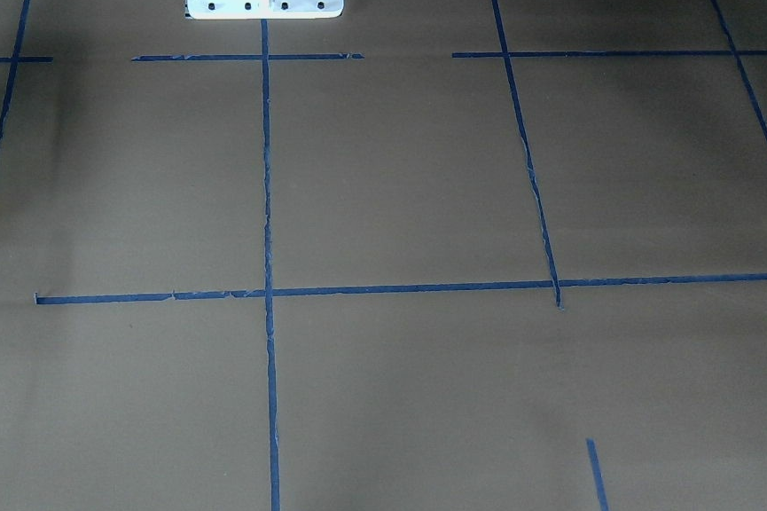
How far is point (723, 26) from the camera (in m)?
1.07
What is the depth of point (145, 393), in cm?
77.6
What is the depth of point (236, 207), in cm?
88.4
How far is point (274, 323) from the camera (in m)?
0.82
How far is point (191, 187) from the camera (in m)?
0.89
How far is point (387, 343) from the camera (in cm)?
81.3
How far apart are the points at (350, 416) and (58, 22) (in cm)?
77.5
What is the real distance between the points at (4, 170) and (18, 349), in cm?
26.7
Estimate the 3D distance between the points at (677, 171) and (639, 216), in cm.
10.6
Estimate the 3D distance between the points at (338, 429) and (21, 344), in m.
0.42
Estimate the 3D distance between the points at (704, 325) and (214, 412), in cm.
67.6
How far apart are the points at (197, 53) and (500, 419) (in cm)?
70.7
